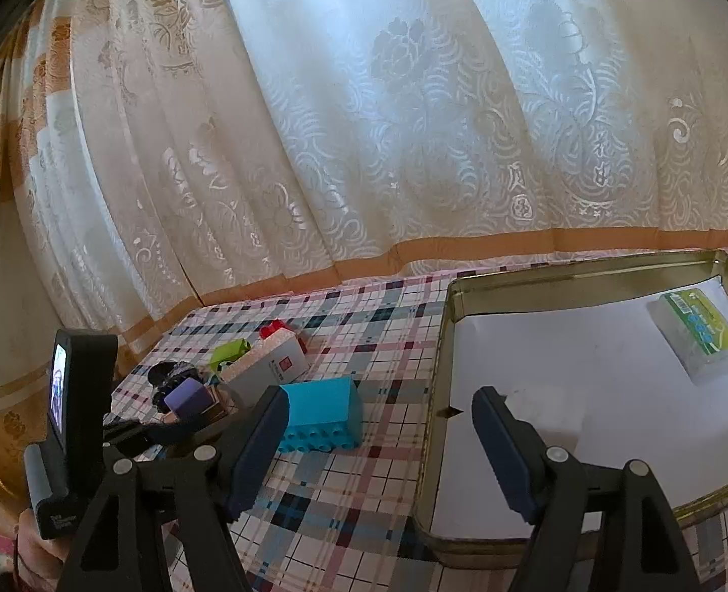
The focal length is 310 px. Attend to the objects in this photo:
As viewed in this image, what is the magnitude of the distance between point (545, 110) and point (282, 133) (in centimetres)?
28.8

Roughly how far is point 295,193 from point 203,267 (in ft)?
0.820

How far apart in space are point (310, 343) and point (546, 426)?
24.8cm

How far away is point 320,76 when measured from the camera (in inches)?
11.40

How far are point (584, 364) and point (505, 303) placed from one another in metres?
0.085

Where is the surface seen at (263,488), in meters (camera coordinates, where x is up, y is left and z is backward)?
(-0.131, 0.071, -0.176)

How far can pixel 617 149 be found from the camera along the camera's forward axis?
0.216 m

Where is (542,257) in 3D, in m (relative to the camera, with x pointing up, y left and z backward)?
(0.046, -0.204, -0.310)

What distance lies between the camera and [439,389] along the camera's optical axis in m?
0.162

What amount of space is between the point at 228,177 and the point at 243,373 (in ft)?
0.969

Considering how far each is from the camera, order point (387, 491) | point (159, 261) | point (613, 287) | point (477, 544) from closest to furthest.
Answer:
point (477, 544) → point (387, 491) → point (613, 287) → point (159, 261)

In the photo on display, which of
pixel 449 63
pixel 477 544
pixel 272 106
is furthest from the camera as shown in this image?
pixel 272 106

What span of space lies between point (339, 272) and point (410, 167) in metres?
0.169

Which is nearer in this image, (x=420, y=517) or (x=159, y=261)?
(x=420, y=517)

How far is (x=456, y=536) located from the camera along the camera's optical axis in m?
0.112

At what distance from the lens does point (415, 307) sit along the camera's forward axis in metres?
0.320

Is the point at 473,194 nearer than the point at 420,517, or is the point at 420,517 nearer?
the point at 420,517

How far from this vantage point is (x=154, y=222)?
46.5cm

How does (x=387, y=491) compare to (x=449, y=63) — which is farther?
(x=449, y=63)

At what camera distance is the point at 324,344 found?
1.027 ft

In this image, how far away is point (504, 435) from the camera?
7.8cm

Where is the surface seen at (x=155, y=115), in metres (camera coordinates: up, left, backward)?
(0.288, 0.332, -0.343)

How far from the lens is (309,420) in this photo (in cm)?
18.3
